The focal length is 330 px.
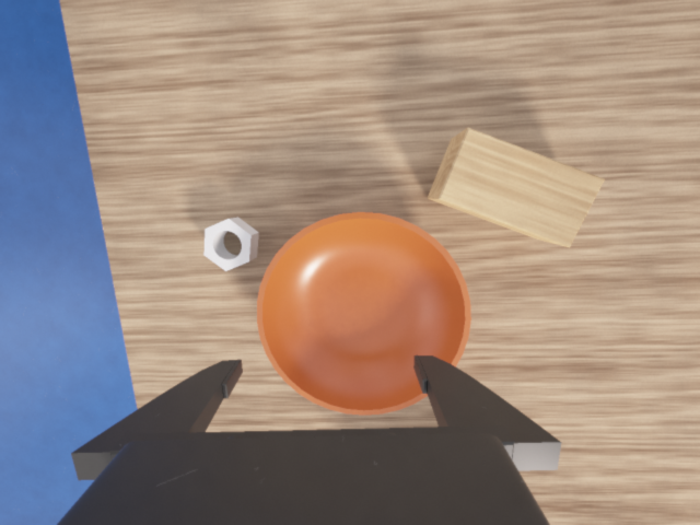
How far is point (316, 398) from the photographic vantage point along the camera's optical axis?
18.0 cm

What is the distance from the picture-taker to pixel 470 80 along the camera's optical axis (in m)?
0.17

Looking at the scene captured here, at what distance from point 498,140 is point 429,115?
0.04 m

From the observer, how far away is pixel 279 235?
0.19m

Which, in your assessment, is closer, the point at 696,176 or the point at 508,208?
the point at 508,208

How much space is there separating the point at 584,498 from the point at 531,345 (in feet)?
0.39

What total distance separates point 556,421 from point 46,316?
1.27 m

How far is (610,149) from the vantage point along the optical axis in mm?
172

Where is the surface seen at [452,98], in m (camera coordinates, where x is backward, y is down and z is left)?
(-0.172, -0.086, -0.054)

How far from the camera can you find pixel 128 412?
3.320 feet

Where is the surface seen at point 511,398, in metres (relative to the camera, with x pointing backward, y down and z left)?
(-0.204, 0.086, -0.101)

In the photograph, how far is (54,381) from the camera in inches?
39.50

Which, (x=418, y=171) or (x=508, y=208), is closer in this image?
(x=508, y=208)

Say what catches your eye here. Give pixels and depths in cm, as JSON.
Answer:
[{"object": "block", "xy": [514, 187], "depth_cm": 14.9}, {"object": "bowl", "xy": [361, 312], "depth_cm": 19.4}, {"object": "nut", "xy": [219, 247], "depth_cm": 18.8}]

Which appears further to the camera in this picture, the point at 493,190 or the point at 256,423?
the point at 256,423

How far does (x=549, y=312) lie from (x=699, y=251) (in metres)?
0.09

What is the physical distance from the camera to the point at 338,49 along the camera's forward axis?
17.0 cm

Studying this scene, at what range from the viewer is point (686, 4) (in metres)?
0.16
